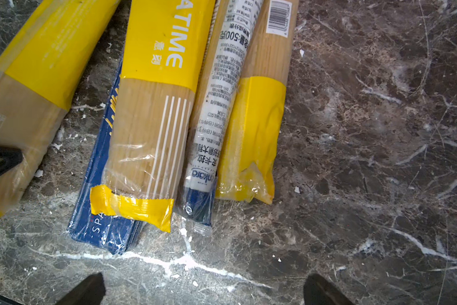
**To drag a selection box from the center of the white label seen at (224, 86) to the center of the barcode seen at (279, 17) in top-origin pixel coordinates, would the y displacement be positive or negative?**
Negative.

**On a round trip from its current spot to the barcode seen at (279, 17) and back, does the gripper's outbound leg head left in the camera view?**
No.

